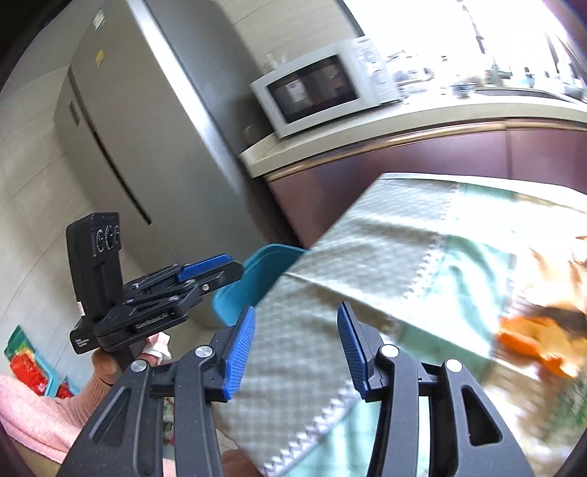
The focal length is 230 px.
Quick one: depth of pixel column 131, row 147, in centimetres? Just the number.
55.5

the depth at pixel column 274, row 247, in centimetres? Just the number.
46.0

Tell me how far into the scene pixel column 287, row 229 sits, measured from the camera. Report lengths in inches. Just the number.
31.0

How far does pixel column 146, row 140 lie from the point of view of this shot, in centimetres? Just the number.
52.6

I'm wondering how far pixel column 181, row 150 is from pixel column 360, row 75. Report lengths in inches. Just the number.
22.4

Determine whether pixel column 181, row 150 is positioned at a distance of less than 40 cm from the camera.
No

